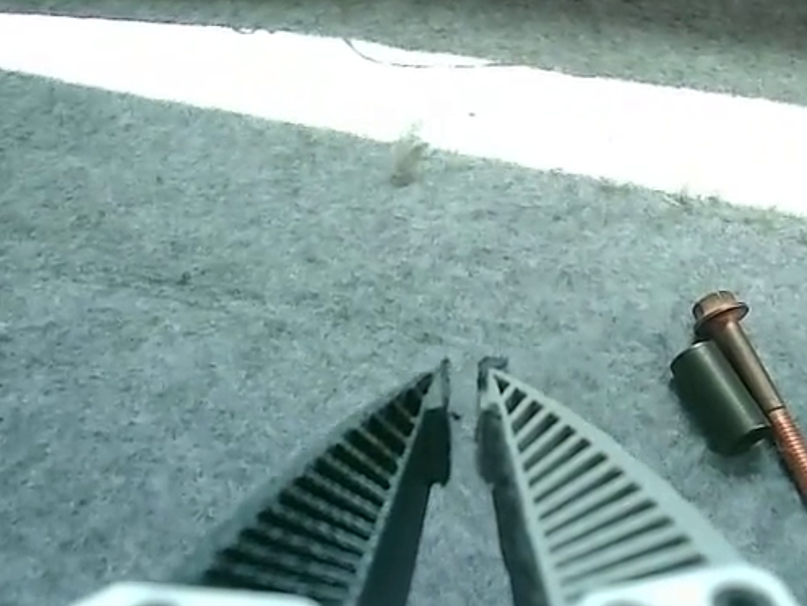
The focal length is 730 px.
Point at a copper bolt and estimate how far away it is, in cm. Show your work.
Location: (721, 312)
Opposite edges: (709, 294), (802, 496)
Size in the image = sqrt((802 - 709)^2 + (496 - 294)^2) = 222 px
Real size ≈ 7.2 cm
Distance = focal length * real size / size in the image = 730 * 7.2 / 222 = 23.7 cm
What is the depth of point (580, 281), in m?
0.28
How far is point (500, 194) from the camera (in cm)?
30.4
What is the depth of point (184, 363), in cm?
25.0
